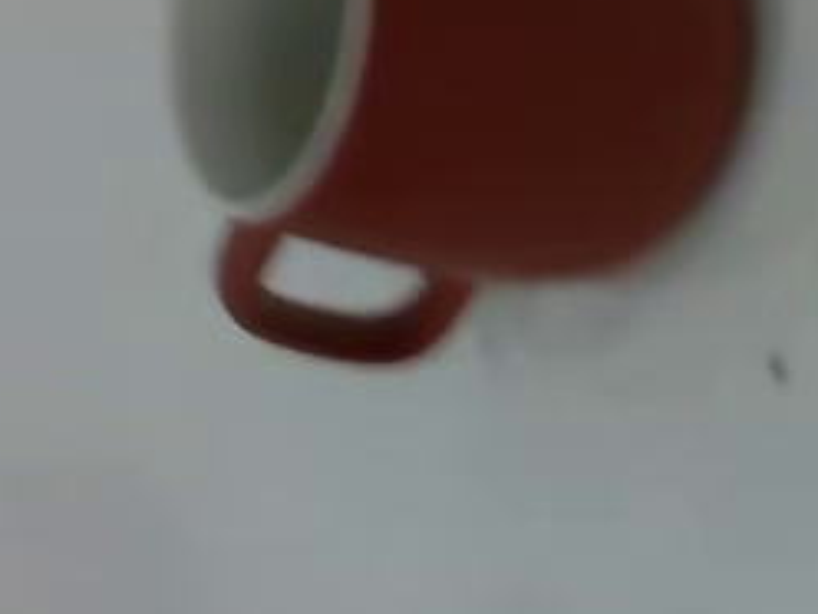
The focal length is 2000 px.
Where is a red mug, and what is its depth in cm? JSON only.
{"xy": [466, 24], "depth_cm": 33.9}
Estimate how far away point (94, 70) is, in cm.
63.1
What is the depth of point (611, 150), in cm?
36.6
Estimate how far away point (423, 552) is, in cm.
46.6
